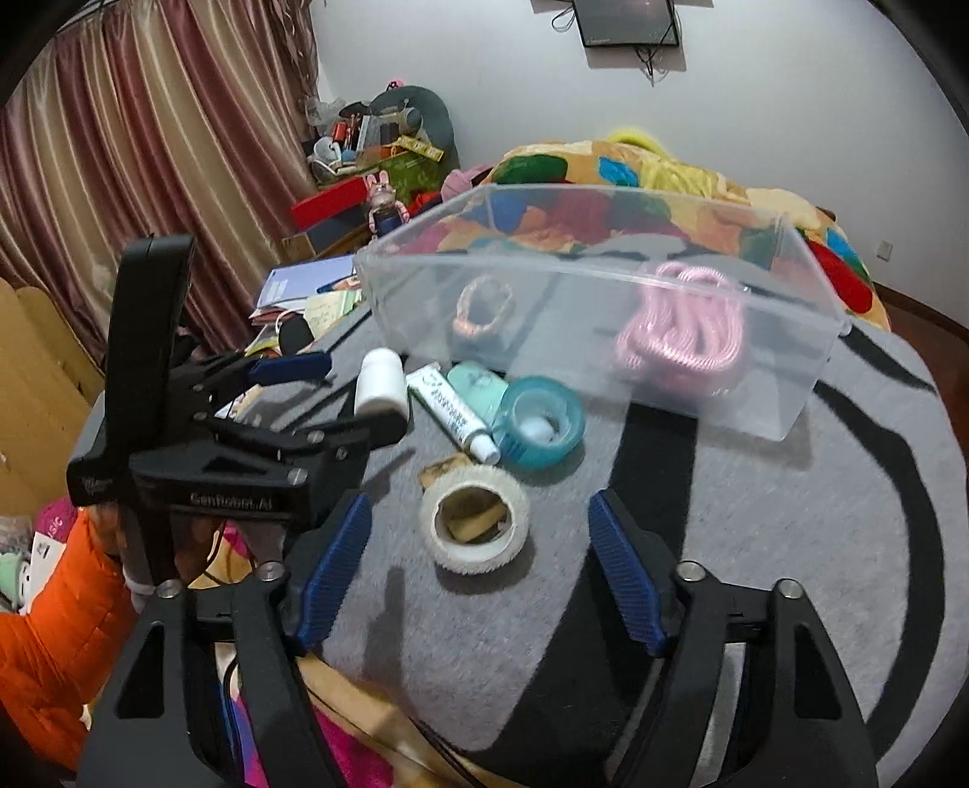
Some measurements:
1. Which has the larger distance to the camera, the blue tape roll at pixel [539, 425] or the white tape roll at pixel [466, 559]?
The blue tape roll
2. Estimate the white tape roll at pixel [466, 559]'s real width, not how big it looks in the image.
3.6 centimeters
3. In this picture, how far from the camera is the white tube at pixel [429, 384]?
20.8 centimeters
